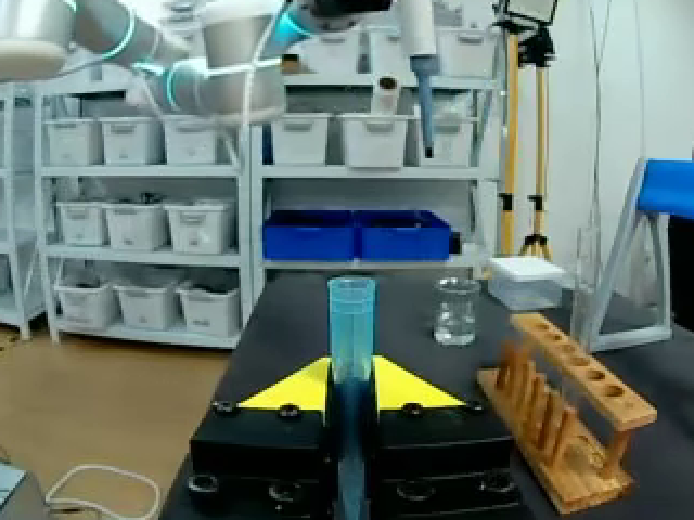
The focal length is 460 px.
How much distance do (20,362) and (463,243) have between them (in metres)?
2.376

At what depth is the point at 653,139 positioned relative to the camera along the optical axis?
252.4 centimetres

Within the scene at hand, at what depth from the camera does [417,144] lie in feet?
6.600

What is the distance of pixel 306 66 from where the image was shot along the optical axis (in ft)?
6.720

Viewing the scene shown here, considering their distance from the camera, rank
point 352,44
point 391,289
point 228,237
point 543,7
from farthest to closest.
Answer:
point 228,237
point 352,44
point 543,7
point 391,289

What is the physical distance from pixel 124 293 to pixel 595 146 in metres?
2.856

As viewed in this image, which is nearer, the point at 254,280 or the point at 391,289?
the point at 391,289

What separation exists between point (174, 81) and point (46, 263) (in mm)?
2045

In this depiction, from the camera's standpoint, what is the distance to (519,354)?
43.5 centimetres

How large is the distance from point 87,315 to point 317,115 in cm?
155.4

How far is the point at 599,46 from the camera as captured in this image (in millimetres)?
2378

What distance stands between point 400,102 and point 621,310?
171.2cm

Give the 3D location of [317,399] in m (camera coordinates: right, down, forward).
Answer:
(-0.008, 0.037, 0.118)

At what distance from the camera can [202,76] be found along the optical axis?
537 millimetres

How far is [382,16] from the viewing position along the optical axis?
2300 millimetres

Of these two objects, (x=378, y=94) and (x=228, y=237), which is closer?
(x=378, y=94)

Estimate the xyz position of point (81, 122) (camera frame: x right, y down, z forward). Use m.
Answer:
(-1.324, -0.637, 1.918)

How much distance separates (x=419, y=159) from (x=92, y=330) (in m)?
1.879

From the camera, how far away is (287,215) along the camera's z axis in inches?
96.90

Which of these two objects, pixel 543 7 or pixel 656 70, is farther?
pixel 656 70

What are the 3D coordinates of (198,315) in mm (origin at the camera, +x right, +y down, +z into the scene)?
(-737, 289, 2197)

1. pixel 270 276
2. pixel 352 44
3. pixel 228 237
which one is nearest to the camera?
pixel 352 44

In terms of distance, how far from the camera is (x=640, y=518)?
0.846 ft
